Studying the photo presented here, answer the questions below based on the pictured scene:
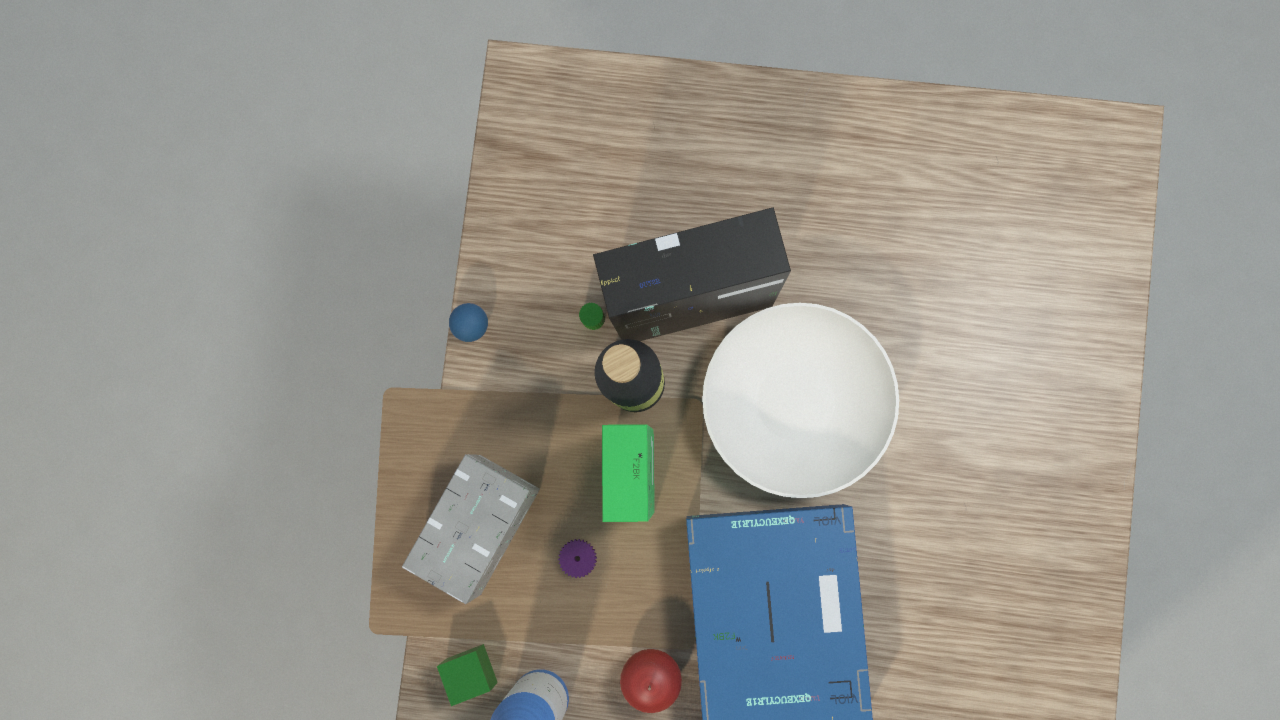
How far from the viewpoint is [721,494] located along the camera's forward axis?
1.093 meters

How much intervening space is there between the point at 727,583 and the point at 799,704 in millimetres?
130

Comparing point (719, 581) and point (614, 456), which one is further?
point (719, 581)

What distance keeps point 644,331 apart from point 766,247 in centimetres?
18.8

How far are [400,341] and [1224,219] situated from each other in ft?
5.164

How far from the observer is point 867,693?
1007 mm

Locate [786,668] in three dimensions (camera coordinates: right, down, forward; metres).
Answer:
(0.138, 0.290, 1.012)

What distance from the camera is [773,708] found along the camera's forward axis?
3.312 feet

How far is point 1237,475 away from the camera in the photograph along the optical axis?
197.4cm

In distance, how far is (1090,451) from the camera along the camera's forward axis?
1079 mm

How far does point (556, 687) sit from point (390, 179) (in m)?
1.318

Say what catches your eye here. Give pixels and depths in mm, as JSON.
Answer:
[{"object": "block", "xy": [467, 675], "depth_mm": 1047}, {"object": "cap", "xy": [592, 316], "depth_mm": 1086}]

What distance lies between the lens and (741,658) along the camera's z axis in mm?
1015

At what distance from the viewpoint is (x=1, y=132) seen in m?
2.149

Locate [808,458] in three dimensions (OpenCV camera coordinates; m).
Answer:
(0.169, 0.099, 1.083)

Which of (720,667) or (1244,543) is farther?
(1244,543)

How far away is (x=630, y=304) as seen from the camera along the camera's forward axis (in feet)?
2.949

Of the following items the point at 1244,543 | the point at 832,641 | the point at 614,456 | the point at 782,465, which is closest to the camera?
the point at 614,456
